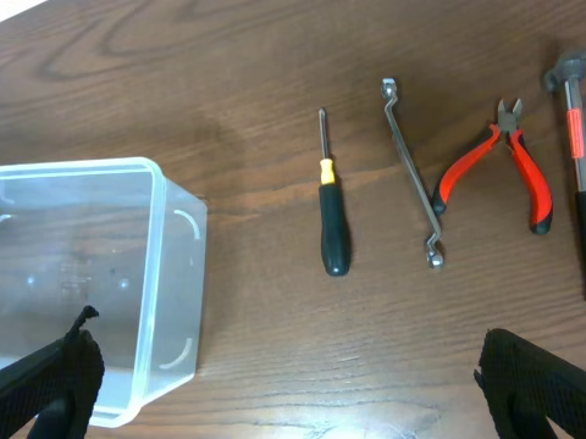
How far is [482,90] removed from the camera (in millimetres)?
324

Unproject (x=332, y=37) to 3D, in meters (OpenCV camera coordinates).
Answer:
(0.037, -0.172, 0.371)

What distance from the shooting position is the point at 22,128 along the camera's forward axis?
1.509ft

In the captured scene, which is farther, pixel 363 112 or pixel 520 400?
pixel 363 112

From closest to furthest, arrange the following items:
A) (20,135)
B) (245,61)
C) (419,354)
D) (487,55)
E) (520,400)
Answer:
(520,400) < (419,354) < (487,55) < (245,61) < (20,135)

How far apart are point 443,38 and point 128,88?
1.054 feet

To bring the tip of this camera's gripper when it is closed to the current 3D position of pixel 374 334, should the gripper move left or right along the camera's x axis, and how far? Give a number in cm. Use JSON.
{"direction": "right", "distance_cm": 6.5}

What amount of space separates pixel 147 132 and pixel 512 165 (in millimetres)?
341

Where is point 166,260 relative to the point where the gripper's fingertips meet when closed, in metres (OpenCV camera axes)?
(-0.089, -0.005, 0.187)

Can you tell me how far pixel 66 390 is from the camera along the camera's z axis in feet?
0.27

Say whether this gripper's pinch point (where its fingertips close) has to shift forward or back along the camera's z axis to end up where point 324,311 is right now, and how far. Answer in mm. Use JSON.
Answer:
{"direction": "forward", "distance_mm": 231}

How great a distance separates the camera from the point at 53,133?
445 mm

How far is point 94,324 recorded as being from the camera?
0.38 m

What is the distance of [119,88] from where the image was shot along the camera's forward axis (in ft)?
1.41

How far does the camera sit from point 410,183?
32.7cm

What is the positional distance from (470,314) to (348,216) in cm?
11.9

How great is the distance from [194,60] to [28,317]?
319 mm

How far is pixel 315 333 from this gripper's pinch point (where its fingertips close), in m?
0.24

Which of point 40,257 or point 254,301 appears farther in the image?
point 40,257

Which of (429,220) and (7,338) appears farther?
(7,338)

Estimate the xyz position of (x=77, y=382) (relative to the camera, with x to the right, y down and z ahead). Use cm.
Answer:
(-4.7, 3.6, 8.6)

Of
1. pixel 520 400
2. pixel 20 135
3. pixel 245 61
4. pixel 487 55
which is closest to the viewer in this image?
pixel 520 400

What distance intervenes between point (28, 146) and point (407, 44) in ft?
1.40

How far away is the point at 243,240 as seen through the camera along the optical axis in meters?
0.36

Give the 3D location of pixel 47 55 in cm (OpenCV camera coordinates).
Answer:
(-29.9, -20.0, 47.2)

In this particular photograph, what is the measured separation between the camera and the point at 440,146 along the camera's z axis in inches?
12.80

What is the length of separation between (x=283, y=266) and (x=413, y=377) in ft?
0.44
